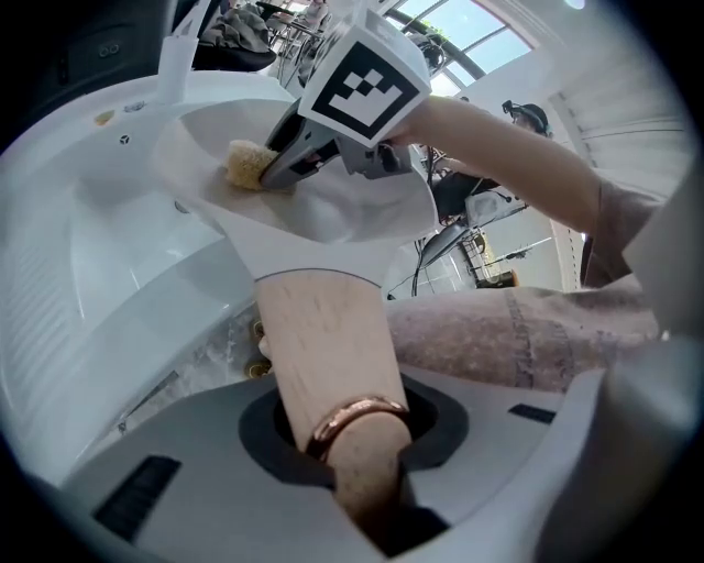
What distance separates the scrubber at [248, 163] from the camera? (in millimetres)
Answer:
140
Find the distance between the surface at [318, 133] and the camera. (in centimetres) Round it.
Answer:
11
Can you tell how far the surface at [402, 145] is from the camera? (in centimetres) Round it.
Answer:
15
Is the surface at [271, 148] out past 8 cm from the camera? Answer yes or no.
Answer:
Yes
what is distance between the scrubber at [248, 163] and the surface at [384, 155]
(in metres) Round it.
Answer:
0.15
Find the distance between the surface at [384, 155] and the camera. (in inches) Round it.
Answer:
6
